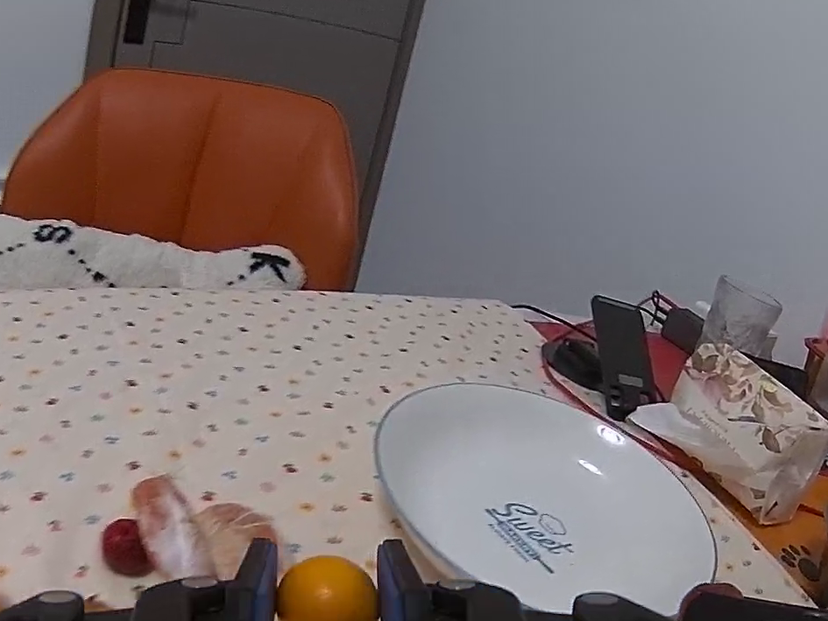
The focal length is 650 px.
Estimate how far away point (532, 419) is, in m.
0.417
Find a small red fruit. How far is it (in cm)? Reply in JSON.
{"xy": [125, 556], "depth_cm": 26.9}
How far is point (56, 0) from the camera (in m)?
1.274
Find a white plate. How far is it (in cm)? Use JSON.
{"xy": [514, 489], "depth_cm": 38.5}
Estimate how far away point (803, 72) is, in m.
0.697
